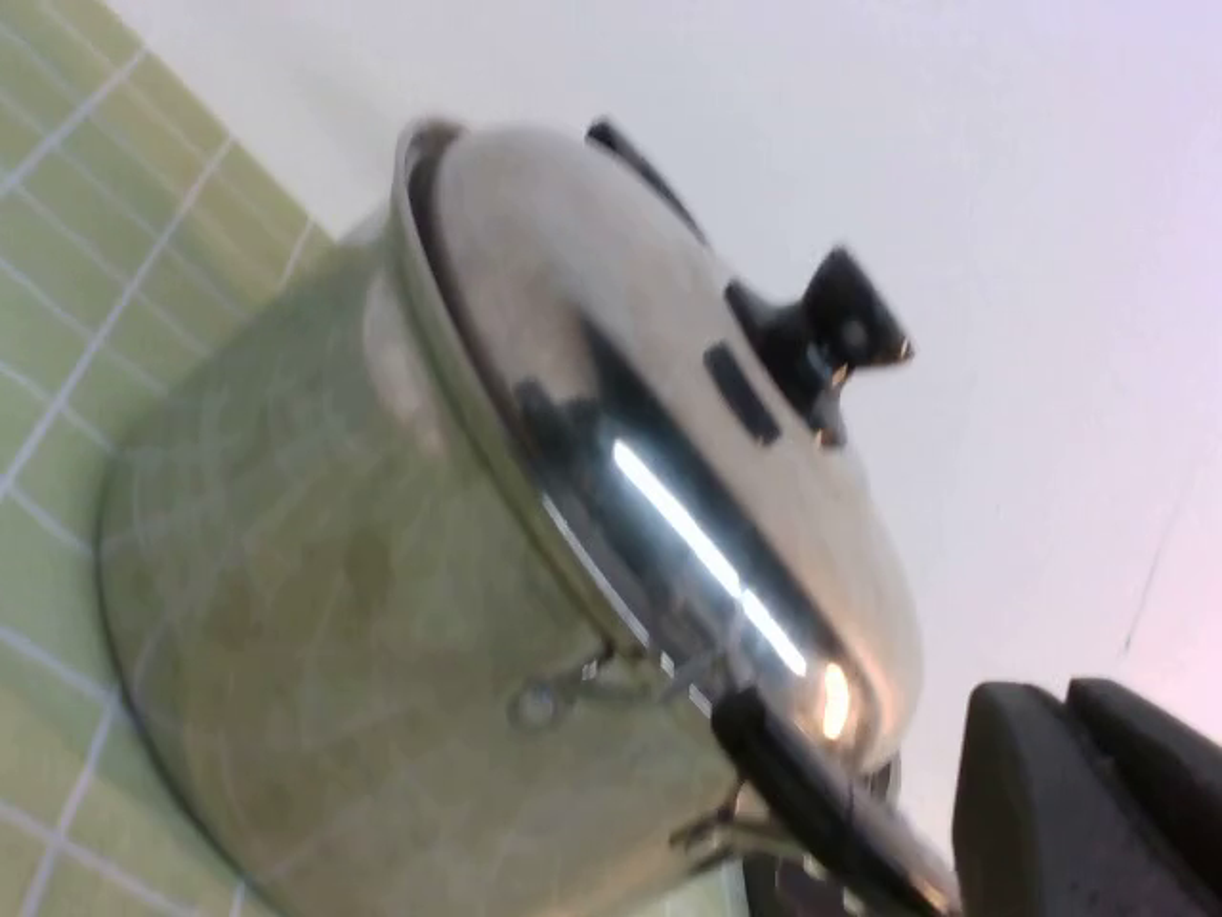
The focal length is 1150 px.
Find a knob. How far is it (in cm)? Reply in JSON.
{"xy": [837, 333], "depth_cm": 34.6}
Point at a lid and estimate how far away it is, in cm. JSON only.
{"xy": [669, 411], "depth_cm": 27.2}
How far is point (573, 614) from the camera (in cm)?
24.7
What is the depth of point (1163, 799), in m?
0.091
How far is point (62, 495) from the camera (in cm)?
32.3
